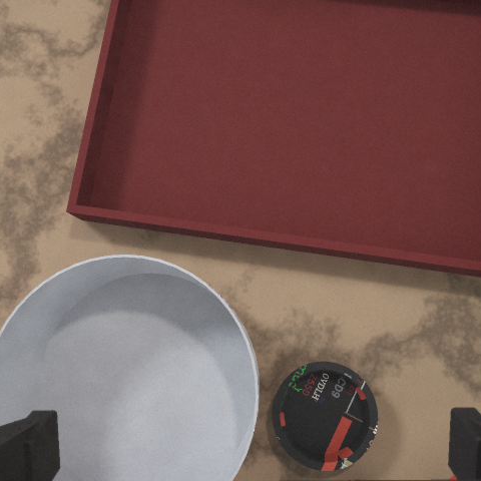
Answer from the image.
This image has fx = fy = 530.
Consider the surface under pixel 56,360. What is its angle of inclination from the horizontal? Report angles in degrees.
Roughly 0°
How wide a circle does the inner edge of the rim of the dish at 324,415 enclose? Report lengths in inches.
Roughly 1.9 in
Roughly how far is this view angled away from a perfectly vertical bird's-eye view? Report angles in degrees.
Roughly 11°
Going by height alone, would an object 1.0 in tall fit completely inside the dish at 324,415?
No
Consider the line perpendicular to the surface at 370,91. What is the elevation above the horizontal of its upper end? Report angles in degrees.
Roughly 90°
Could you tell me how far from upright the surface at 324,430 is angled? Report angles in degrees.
Roughly 90°
